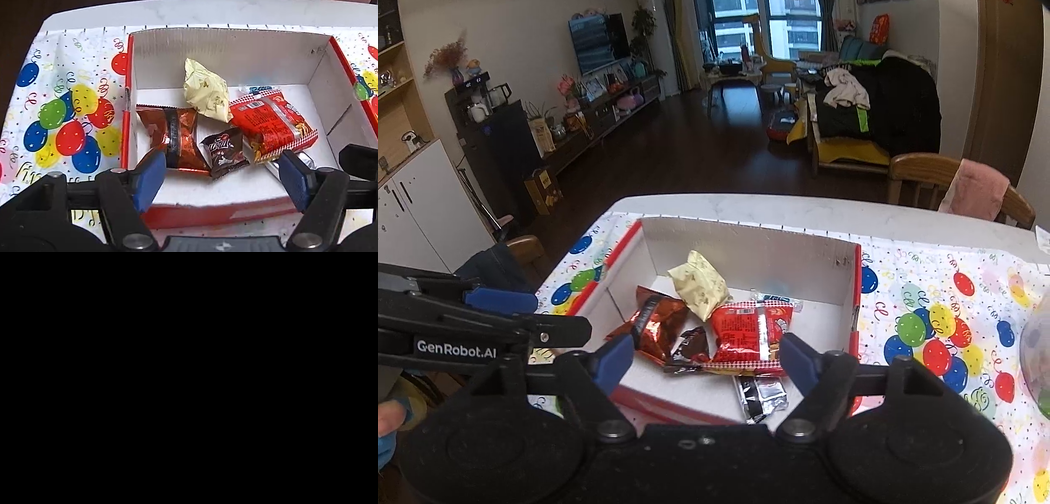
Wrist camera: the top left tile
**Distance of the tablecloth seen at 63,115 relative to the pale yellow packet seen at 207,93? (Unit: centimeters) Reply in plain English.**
The segment joining the pale yellow packet seen at 207,93 and the tablecloth seen at 63,115 has a length of 20.8 cm.

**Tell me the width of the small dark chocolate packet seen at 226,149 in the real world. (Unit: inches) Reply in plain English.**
A grasp on the small dark chocolate packet seen at 226,149 requires a jaw opening of about 1.7 in.

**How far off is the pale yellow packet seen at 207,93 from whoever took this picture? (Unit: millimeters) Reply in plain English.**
The pale yellow packet seen at 207,93 appears at a camera distance of 357 mm.

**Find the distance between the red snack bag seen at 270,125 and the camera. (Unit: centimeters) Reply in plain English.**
The z-distance from the camera to the red snack bag seen at 270,125 is 34.3 cm.

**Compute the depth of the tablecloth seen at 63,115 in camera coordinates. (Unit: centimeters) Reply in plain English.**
In this image, the depth of the tablecloth seen at 63,115 is roughly 36.3 cm.

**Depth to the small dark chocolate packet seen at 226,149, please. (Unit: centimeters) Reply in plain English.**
Measured from the camera, the small dark chocolate packet seen at 226,149 is 32.9 cm away.

